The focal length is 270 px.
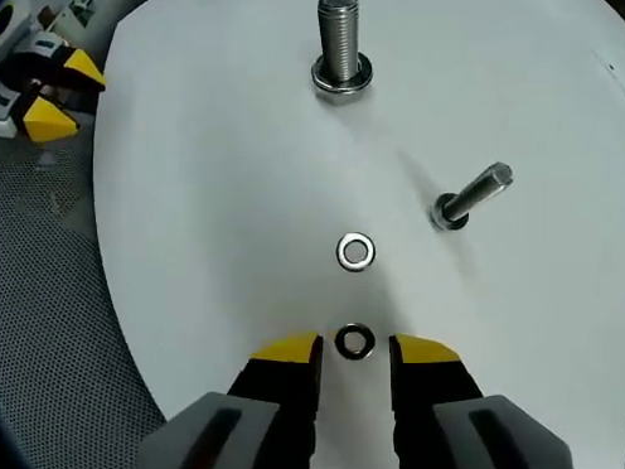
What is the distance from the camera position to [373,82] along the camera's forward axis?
0.15 m

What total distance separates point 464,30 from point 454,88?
0.267ft

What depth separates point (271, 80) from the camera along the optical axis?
157mm

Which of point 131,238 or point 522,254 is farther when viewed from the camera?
point 131,238

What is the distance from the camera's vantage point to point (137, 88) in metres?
0.18

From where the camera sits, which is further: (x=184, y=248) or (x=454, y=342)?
(x=184, y=248)

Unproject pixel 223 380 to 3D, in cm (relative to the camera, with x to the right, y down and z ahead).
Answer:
(-5.3, 8.3, 12.9)

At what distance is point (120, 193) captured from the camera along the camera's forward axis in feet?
0.53

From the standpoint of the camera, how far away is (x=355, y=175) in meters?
0.14

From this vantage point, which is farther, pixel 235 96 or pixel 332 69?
pixel 235 96

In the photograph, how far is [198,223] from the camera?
0.480 feet

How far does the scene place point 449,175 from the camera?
130mm

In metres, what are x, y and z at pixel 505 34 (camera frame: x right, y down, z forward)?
(0.171, -0.184, 0.141)

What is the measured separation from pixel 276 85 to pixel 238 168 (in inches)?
2.48

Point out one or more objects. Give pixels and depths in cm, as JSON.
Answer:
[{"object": "thin threaded stud", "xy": [469, 202], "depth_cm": 9.5}, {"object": "dark washer", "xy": [354, 342], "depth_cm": 12.4}, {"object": "thick stud", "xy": [340, 42], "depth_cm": 10.5}]

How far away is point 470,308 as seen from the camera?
0.385 feet

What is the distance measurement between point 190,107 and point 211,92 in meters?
0.02

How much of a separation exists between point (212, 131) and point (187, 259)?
8.2cm
